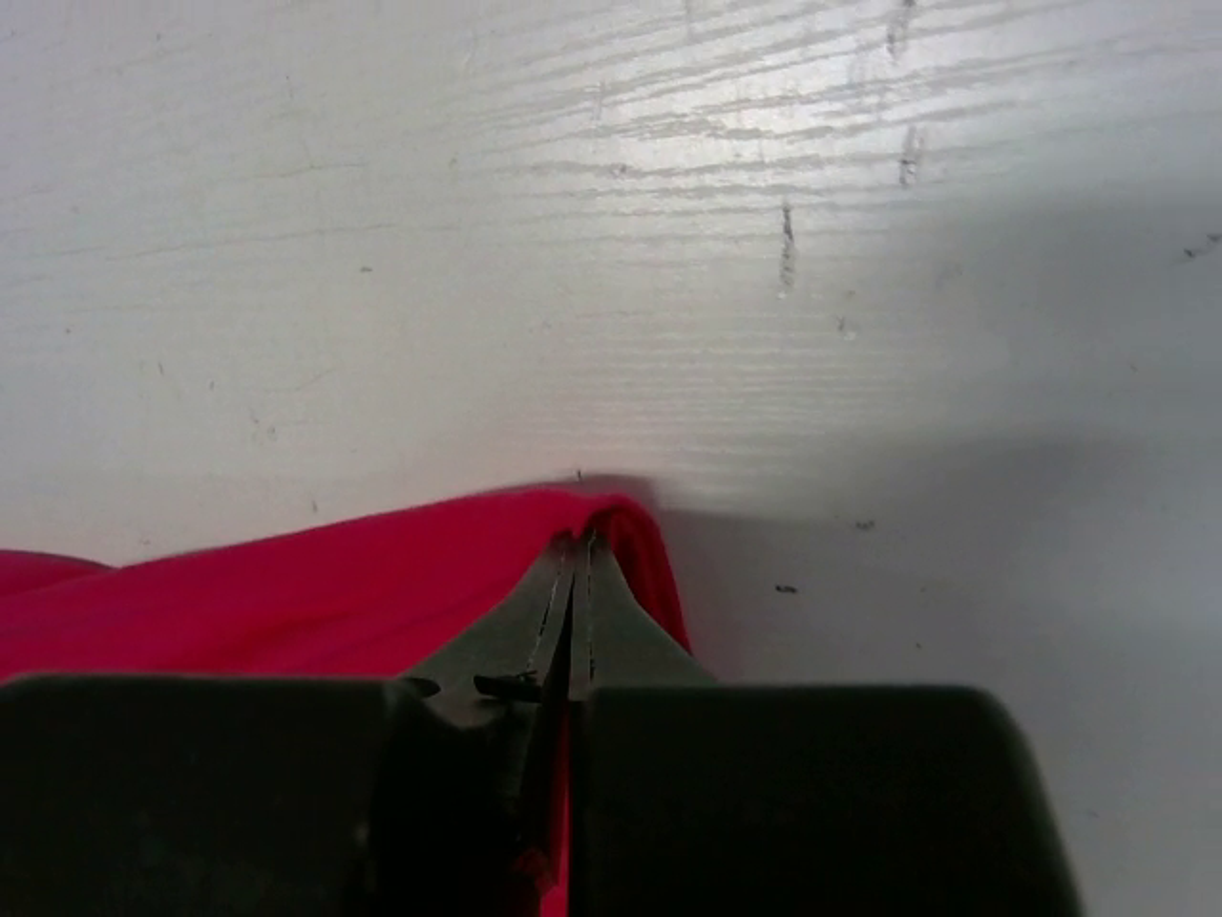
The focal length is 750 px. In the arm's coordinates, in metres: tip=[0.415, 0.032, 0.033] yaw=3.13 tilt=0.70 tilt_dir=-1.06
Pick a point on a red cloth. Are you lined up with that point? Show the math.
Red cloth: pixel (358, 597)
Where the gripper would land if lowered straight down: (605, 531)
Offset right in the picture ≈ -0.071 m
Offset up in the picture ≈ -0.031 m
Picture right, in the arm's axes = (cos(yaw), sin(yaw)) = (cos(3.13), sin(3.13)) = (-1.000, 0.012)
Picture up, in the arm's axes = (-sin(yaw), cos(yaw)) = (-0.012, -1.000)
Move = offset right × picture right + offset up × picture up = -0.071 × (-1.000, 0.012) + (-0.031) × (-0.012, -1.000) = (0.071, 0.030) m
New position = tip + move = (0.415, 0.032) + (0.071, 0.030) = (0.486, 0.062) m
Length of the move = √(0.071² + 0.030²) = 0.077 m
Lined up (within 0.02 m)? 0.077 ≥ 0.02, so no
